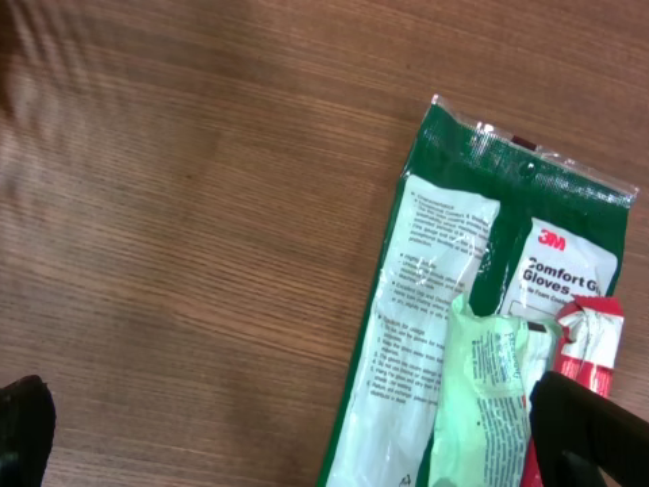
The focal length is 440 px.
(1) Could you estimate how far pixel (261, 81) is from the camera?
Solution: 0.24 metres
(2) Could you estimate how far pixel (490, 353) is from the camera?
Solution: 0.20 metres
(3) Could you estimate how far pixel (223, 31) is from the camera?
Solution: 0.24 metres
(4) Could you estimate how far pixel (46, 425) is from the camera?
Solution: 0.08 metres
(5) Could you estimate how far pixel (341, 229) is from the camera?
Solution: 0.24 metres
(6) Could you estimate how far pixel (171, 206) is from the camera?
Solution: 0.22 metres
